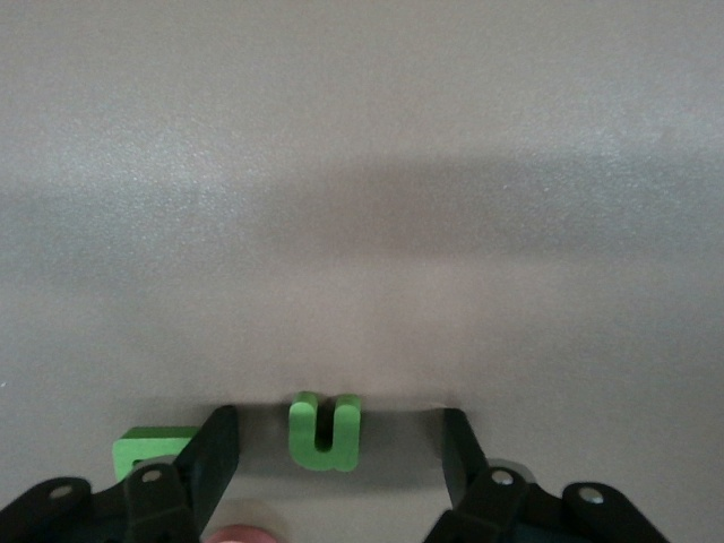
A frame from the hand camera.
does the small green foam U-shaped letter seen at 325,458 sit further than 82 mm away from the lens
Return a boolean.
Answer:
true
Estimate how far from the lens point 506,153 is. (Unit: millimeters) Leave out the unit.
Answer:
133
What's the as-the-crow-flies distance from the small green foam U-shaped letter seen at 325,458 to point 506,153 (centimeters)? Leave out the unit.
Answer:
11.3
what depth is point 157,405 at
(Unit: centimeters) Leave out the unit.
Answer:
15.0
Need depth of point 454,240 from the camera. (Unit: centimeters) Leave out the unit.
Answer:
13.8
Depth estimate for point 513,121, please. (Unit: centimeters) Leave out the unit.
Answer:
13.1
